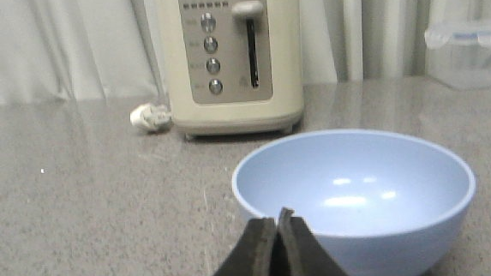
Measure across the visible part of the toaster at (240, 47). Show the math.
Physical span ≈ 14.0 cm
Opposite edges: (162, 50), (299, 45)
Span in pixels = √((299 - 162)² + (50 - 45)²) = 137 px
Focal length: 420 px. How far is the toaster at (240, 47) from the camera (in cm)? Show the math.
Depth = focal length × physical span / span in pixels = 420 × 14.0 / 137 = 42.9 cm
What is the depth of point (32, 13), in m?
0.643
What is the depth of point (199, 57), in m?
0.417
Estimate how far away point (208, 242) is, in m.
0.285
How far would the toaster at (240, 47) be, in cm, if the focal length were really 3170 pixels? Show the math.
Depth = focal length × physical span / span in pixels = 3170 × 14.0 / 137 = 323.9 cm
